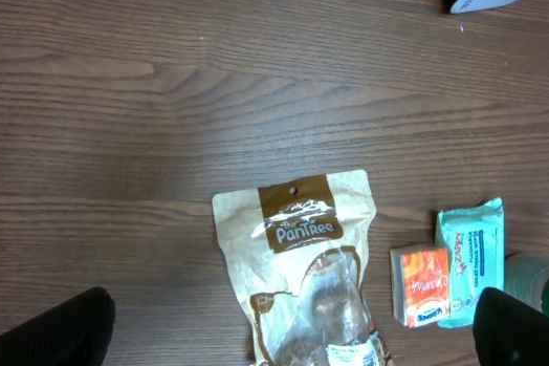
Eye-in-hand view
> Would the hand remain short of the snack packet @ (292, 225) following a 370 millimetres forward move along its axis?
No.
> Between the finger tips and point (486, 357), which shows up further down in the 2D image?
Point (486, 357).
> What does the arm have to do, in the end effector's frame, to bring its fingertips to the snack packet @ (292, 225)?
Right 5 millimetres; down 97 millimetres; forward 192 millimetres.
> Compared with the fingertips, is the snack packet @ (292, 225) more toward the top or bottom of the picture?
Top.
